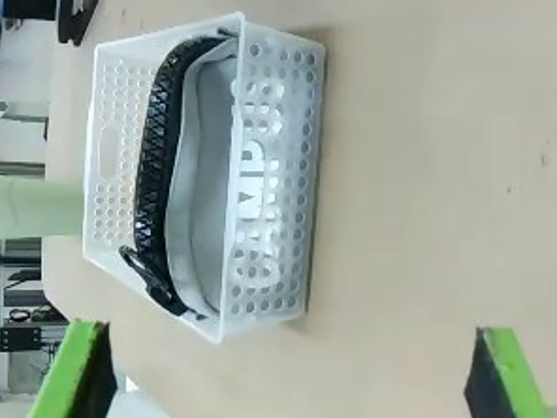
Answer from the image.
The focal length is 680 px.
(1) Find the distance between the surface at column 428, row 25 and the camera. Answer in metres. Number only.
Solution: 0.38
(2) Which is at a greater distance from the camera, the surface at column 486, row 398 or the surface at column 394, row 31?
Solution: surface at column 394, row 31
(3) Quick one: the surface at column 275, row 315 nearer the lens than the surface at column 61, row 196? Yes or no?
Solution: yes
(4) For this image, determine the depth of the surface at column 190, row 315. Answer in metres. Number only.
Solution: 0.46
